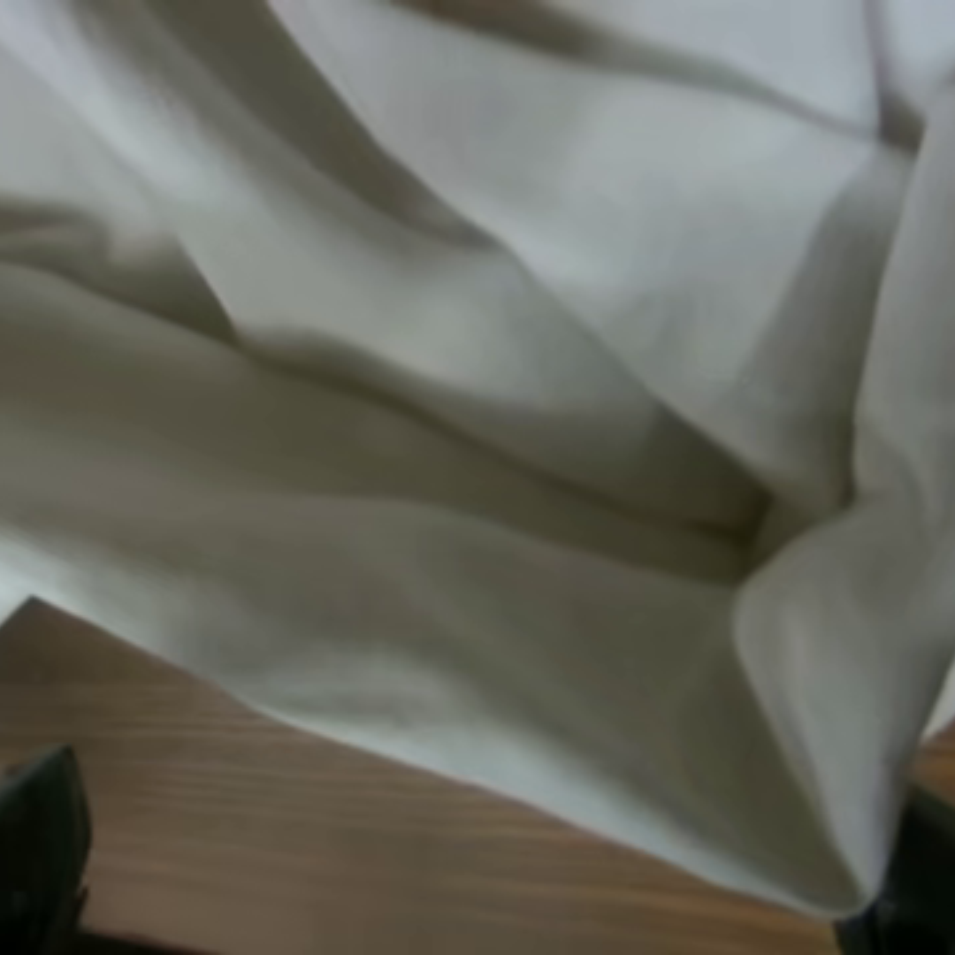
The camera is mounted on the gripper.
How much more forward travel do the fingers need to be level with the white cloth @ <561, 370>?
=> Roughly 46 millimetres.
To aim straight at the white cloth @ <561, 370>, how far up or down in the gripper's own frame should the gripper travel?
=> The white cloth @ <561, 370> is 34 millimetres up.
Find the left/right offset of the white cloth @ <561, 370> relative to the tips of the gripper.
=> Roughly 13 millimetres to the right.
